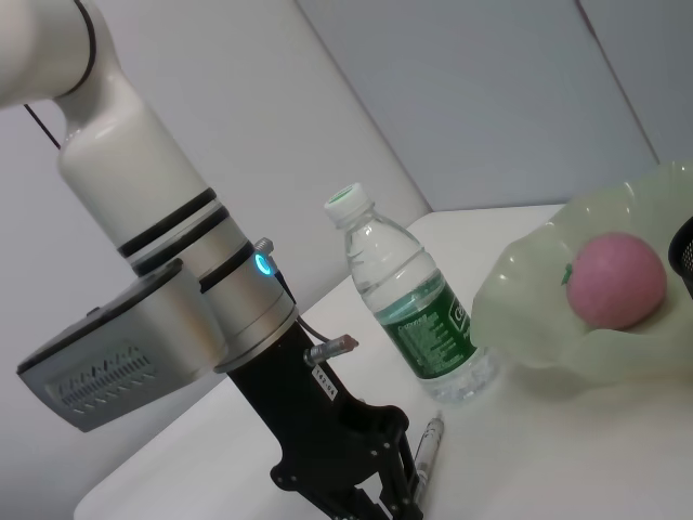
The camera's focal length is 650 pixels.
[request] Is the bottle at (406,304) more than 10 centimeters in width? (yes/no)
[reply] no
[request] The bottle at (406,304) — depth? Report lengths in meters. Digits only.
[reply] 0.466
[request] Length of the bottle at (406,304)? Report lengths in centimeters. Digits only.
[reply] 18.0
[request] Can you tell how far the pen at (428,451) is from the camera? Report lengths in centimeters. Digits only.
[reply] 44.6
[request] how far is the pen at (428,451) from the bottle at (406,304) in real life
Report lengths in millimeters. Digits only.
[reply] 100
